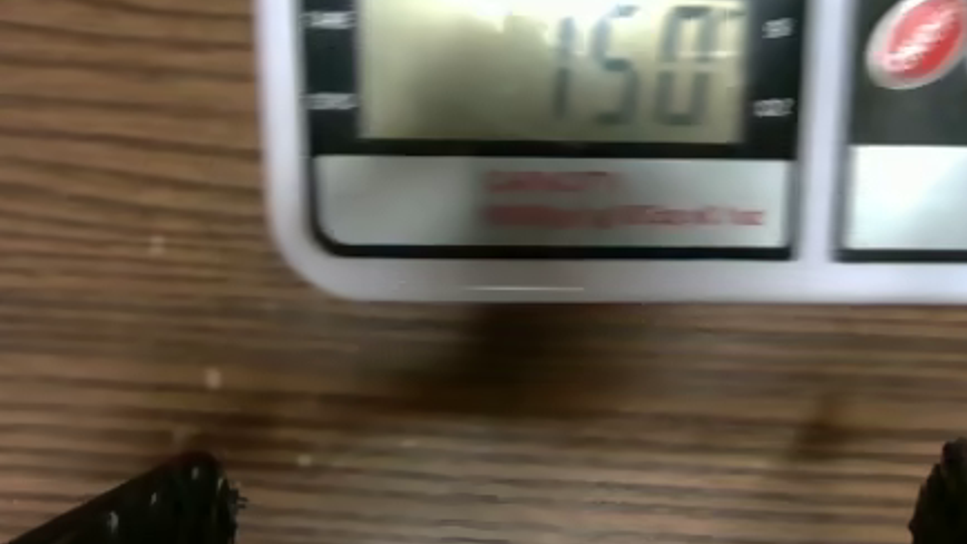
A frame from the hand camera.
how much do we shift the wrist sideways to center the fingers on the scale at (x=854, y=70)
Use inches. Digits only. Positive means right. 1.5
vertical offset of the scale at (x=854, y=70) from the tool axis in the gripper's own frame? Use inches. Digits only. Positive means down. -1.9
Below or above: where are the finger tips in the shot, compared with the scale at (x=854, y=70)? below
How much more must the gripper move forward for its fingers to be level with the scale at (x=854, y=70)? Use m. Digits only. 0.029
